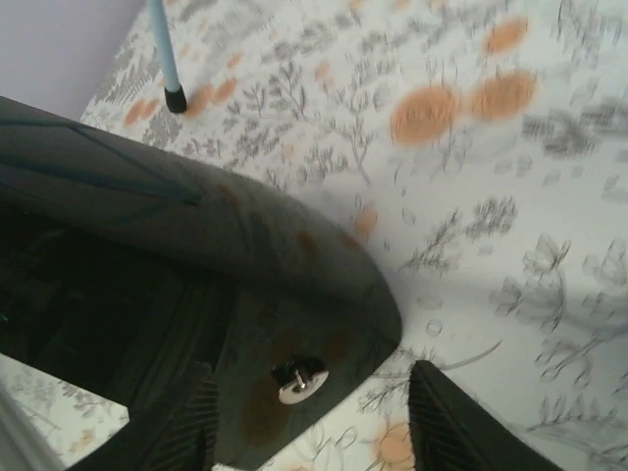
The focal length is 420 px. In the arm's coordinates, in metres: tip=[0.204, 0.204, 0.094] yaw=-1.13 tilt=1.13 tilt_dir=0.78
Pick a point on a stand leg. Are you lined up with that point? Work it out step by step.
Stand leg: pixel (175, 93)
Spot straight below the gripper: (454, 436)
Error right in the image ≈ -0.202 m
Error up in the image ≈ 0.310 m
Image right, in the arm's axes = (cos(yaw), sin(yaw)) = (cos(-1.13), sin(-1.13)) = (0.427, -0.904)
Image up, in the arm's axes = (-sin(yaw), cos(yaw)) = (0.904, 0.427)
Move = error right × image right + error up × image up = -0.202 × (0.427, -0.904) + 0.310 × (0.904, 0.427) = (0.194, 0.315) m
Goal = tip + move = (0.204, 0.204) + (0.194, 0.315) = (0.398, 0.519) m
Distance to move = √(0.194² + 0.315²) = 0.370 m
Lined up (within 0.02 m)? 0.370 ≥ 0.02, so no
